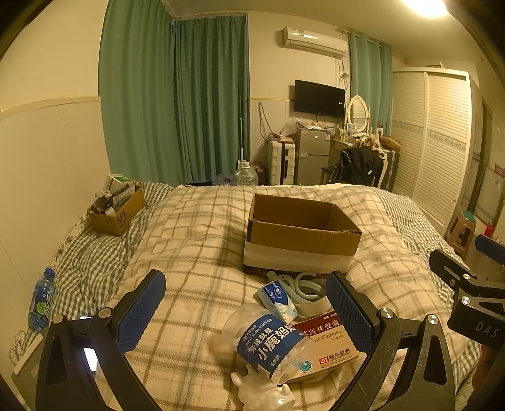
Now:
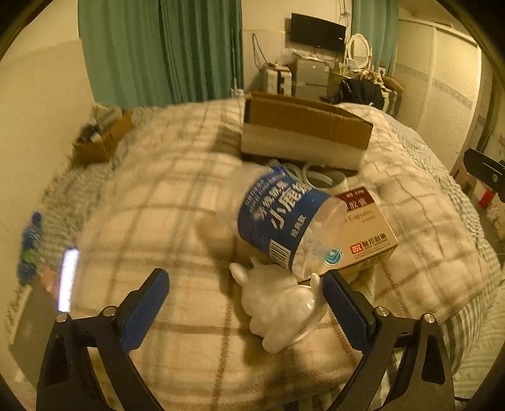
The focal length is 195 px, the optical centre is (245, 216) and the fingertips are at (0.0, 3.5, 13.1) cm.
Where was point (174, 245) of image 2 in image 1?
[191, 356]
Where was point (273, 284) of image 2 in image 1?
[258, 387]
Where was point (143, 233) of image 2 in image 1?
[168, 344]
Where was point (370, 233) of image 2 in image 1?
[337, 348]
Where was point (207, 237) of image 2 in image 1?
[215, 351]
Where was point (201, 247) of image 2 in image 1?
[210, 358]
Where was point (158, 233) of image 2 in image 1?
[179, 346]
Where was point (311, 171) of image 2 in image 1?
[303, 280]
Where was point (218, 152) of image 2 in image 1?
[224, 265]
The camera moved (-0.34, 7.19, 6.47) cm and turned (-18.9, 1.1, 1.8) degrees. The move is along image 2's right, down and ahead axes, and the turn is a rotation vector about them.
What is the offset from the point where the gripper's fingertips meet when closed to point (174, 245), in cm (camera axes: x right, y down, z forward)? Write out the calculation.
Same point in image 1: (191, 356)
Lens distortion: too large to triangulate
Depth ~ 14.5 cm
Right of the camera ~ -5.6 cm
Down from the camera ~ 2.3 cm
From the fingertips = (right, down, depth) - fingertips = (-5.6, 2.3, 14.5) - (0.0, 3.5, 13.1) = (-5.6, -1.2, 1.4) cm
Between the fingers? no
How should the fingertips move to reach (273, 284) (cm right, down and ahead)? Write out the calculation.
Same point in image 1: (258, 387)
Lens distortion: too large to triangulate
Depth ~ 11.7 cm
Right of the camera ~ 1.8 cm
Down from the camera ~ 4.3 cm
From the fingertips = (right, down, depth) - fingertips = (1.8, 4.3, 11.7) - (0.0, 3.5, 13.1) = (1.8, 0.8, -1.4) cm
Between the fingers? yes
